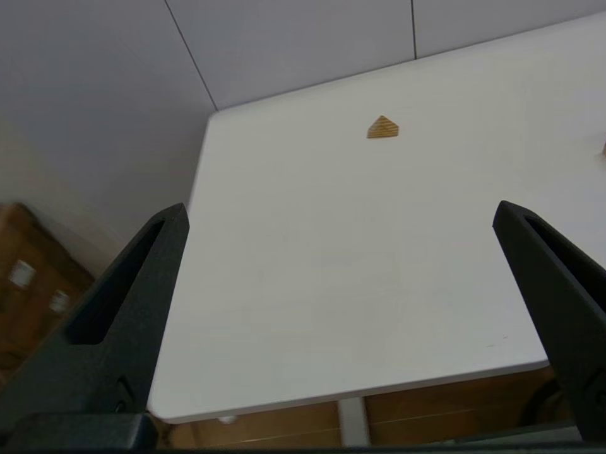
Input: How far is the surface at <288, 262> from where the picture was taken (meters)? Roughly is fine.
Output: 0.51
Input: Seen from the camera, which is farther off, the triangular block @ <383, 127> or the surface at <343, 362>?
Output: triangular block @ <383, 127>
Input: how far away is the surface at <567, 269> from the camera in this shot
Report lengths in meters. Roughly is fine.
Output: 0.09
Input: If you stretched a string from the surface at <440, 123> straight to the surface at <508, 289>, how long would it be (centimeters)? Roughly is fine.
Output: 30
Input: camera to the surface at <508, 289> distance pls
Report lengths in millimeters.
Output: 407
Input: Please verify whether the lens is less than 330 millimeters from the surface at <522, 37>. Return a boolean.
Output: False
